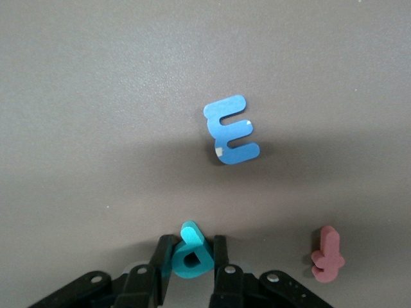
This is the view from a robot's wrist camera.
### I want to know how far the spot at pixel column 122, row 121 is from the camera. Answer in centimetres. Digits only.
14.7

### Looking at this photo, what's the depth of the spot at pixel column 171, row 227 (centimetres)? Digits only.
15.6

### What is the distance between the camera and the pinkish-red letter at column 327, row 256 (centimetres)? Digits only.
15.0

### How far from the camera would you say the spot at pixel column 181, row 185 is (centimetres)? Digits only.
15.2

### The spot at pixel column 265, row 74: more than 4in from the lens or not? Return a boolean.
True

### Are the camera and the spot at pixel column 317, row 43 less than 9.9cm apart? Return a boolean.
False

